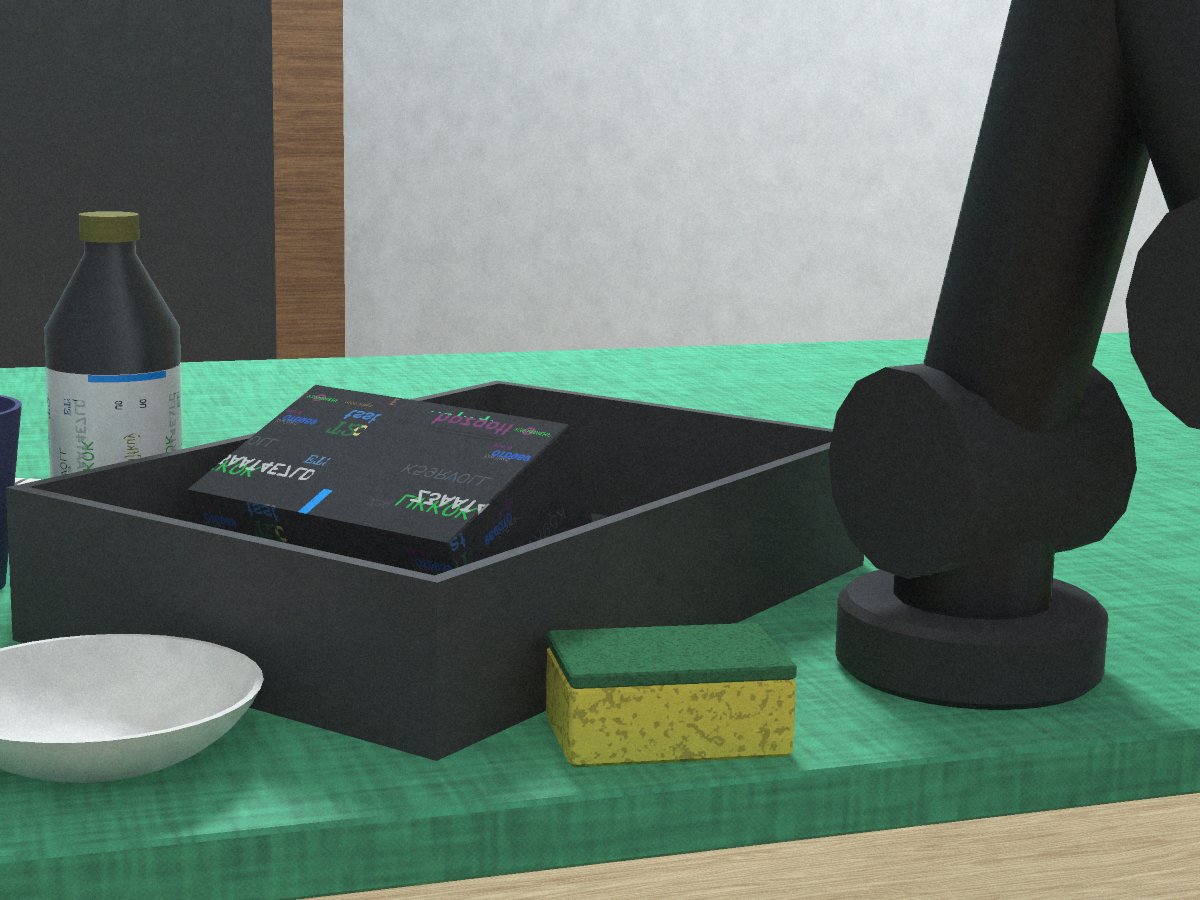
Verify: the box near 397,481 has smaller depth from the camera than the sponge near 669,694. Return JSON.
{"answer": false}

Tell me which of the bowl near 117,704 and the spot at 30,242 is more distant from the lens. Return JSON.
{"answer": "spot at 30,242"}

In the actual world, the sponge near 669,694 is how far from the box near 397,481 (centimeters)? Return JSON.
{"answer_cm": 20}

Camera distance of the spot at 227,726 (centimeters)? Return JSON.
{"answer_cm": 76}

